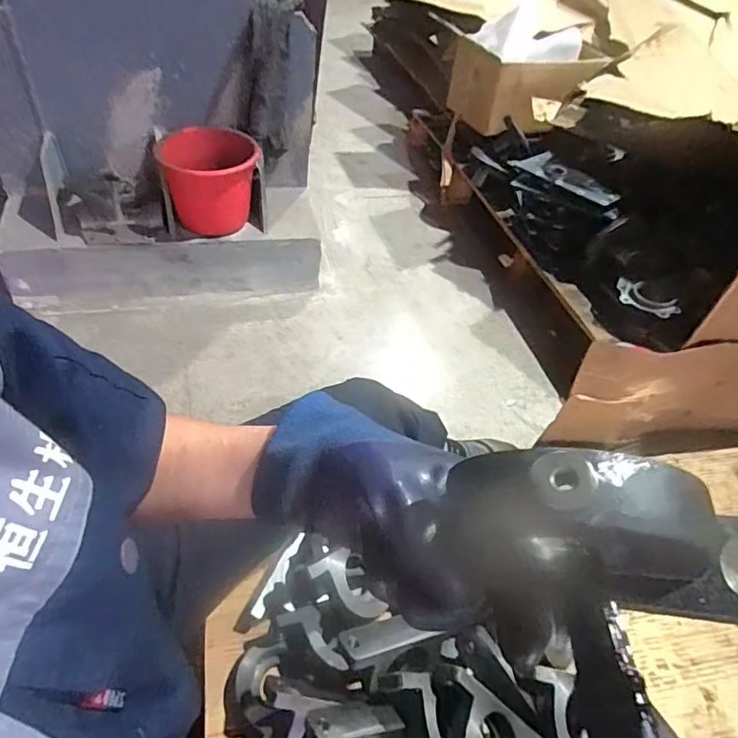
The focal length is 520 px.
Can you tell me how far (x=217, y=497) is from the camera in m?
0.323

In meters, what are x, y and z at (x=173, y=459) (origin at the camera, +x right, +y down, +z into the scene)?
(-0.126, 0.058, 0.327)

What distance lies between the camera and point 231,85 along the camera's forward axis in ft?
3.602

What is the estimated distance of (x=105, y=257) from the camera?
1.131 metres

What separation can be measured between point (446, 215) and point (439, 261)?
8.69 inches

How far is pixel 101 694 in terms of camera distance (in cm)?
22.6

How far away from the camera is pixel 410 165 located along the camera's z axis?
1889 mm

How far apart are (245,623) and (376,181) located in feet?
5.019

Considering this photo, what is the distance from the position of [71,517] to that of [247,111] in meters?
1.150

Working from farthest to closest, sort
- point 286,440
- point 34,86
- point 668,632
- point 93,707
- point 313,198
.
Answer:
point 313,198 → point 34,86 → point 668,632 → point 286,440 → point 93,707

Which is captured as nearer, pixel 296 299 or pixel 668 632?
pixel 668 632

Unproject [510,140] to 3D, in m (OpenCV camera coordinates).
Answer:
(0.415, -0.678, 1.557)

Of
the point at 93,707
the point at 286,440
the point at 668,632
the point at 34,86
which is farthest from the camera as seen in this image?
the point at 34,86

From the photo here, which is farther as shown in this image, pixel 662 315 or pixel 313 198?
pixel 313 198

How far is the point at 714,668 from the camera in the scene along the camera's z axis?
0.716 m

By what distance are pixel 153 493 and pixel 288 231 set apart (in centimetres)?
98.8

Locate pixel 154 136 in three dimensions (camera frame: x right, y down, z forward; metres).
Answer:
(-0.490, -0.531, 1.129)

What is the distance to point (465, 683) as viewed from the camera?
54.7 centimetres

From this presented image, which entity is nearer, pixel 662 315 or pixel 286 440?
pixel 286 440

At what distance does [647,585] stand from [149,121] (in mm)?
1259

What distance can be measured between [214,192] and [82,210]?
33.2 centimetres

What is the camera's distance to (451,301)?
55.18 inches

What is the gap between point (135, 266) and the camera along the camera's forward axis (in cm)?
116.2
